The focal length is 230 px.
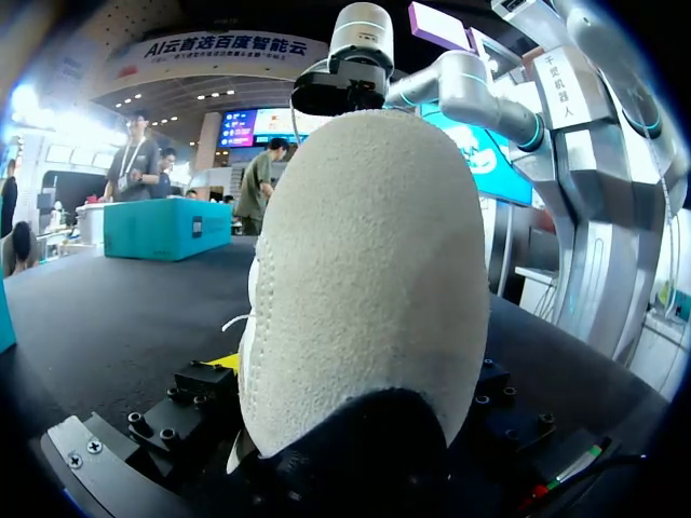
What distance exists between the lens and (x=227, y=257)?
1.644ft

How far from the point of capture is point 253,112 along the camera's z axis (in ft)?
17.187

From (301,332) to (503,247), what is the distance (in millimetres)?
2198

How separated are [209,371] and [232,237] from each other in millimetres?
948

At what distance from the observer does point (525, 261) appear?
1.530m

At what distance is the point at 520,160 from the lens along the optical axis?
1.502 feet

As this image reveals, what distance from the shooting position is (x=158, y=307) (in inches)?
7.66

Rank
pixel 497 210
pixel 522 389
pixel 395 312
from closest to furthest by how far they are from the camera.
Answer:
pixel 395 312, pixel 522 389, pixel 497 210

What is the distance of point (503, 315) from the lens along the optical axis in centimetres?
26.2

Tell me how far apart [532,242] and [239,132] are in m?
7.005

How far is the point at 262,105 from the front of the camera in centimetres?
532.9

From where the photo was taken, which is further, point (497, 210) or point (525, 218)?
point (497, 210)

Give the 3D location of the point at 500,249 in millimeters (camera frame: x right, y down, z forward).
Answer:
(1417, -129, 1718)

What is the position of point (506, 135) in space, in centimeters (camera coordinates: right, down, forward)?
(41.0, -32.4, 39.7)

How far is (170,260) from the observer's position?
0.402 meters

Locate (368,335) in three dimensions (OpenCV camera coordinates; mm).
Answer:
(5, 15, 46)

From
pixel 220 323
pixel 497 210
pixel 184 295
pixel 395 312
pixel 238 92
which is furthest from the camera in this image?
pixel 238 92

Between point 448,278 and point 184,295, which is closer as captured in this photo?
point 448,278

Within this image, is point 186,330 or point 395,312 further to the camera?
point 186,330

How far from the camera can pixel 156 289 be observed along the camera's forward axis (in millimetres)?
240

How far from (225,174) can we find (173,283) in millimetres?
5675

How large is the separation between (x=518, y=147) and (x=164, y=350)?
2.673 feet

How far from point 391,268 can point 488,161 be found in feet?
6.158
